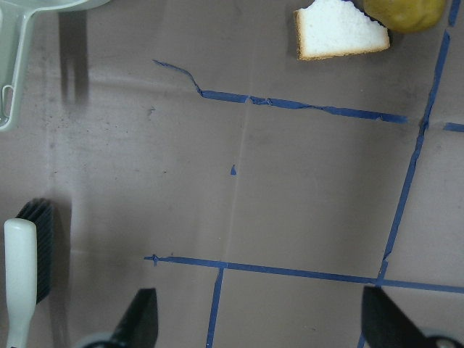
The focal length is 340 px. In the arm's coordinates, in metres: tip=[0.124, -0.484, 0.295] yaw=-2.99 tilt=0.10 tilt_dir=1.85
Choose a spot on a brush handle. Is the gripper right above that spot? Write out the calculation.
Brush handle: at (19, 231)
Where the gripper would land: (239, 171)
Error right in the picture ≈ -0.272 m
Error up in the picture ≈ -0.057 m
Picture right, in the arm's axes = (cos(yaw), sin(yaw)) = (cos(-2.99), sin(-2.99)) = (-0.989, -0.151)
Picture up, in the arm's axes = (-sin(yaw), cos(yaw)) = (0.151, -0.989)
Move = error right × picture right + error up × picture up = -0.272 × (-0.989, -0.151) + (-0.057) × (0.151, -0.989) = (0.260, 0.097) m
Target = tip + move = (0.124, -0.484) + (0.260, 0.097) = (0.384, -0.387) m
Distance to move = √(0.260² + 0.097²) = 0.278 m
Lined up (within 0.02 m)? 0.278 ≥ 0.02, so no
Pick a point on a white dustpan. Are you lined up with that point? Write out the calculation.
White dustpan: at (17, 12)
Where the gripper would land: (239, 171)
Error right in the picture ≈ -0.230 m
Error up in the picture ≈ 0.189 m
Picture right, in the arm's axes = (cos(yaw), sin(yaw)) = (cos(-2.99), sin(-2.99)) = (-0.989, -0.151)
Picture up, in the arm's axes = (-sin(yaw), cos(yaw)) = (0.151, -0.989)
Move = error right × picture right + error up × picture up = -0.230 × (-0.989, -0.151) + 0.189 × (0.151, -0.989) = (0.256, -0.152) m
Target = tip + move = (0.124, -0.484) + (0.256, -0.152) = (0.380, -0.636) m
Distance to move = √(0.256² + (-0.152)²) = 0.298 m
Lined up (within 0.02 m)? 0.298 ≥ 0.02, so no
